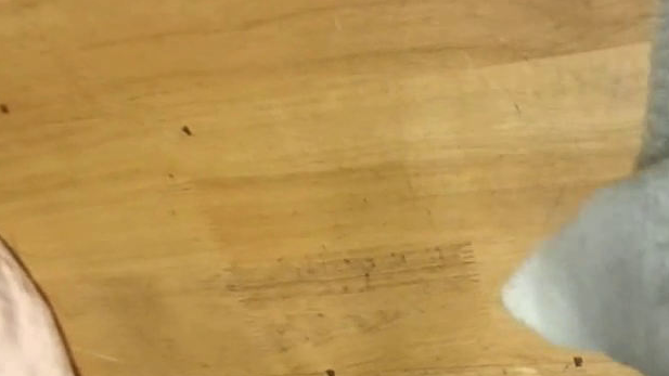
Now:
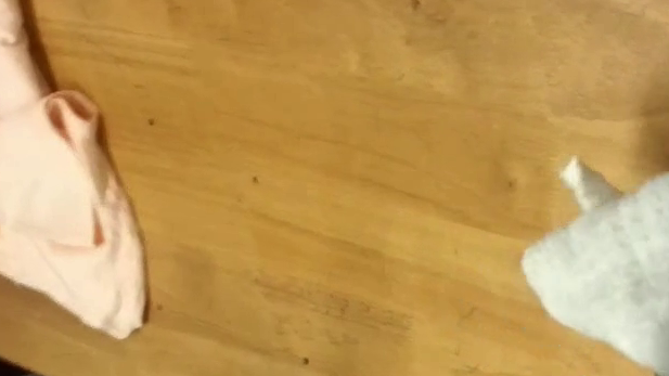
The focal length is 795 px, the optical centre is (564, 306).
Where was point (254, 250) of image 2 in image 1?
[213, 242]
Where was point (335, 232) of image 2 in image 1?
[327, 160]
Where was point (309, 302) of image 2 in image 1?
[314, 286]
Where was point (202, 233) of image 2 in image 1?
[130, 250]
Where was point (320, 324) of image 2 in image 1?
[338, 312]
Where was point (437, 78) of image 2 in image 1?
out of view
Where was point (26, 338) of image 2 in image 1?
out of view
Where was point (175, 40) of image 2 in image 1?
out of view
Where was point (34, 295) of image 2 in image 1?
out of view
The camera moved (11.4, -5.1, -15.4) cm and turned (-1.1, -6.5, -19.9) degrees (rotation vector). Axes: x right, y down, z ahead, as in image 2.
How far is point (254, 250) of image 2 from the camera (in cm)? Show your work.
Match in image 1: (213, 242)
Lens distortion: small
Without the rotation = (213, 242) rotated by (1.1, 6.5, 19.9) degrees = (357, 133)
Parallax in y = 133 − 250 = -117 px
Pixels from centre = 133 − 306 = -173 px
Depth = (focal length × move down − pixels from centre × move ahead) ÷ parallax = (795 × (-5.1) − (-173) × (-15.4)) ÷ (-117) = (-4054.5 − 2664.2) ÷ (-117) = -6718.7 ÷ (-117) = 57.4 cm
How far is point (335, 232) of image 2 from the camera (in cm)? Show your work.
Match in image 1: (327, 160)
Lens distortion: small
Without the rotation = (327, 160) rotated by (1.1, 6.5, 19.9) degrees = (484, 93)
Parallax in x = 484 − 335 = 149 px
Pixels from centre = 484 − 564 = -80 px
Depth = (focal length × move right − pixels from centre × move ahead) ÷ parallax = (795 × 11.4 − (-80) × (-15.4)) ÷ 149 = (9063 − 1232) ÷ 149 = 7831 ÷ 149 = 52.6 cm
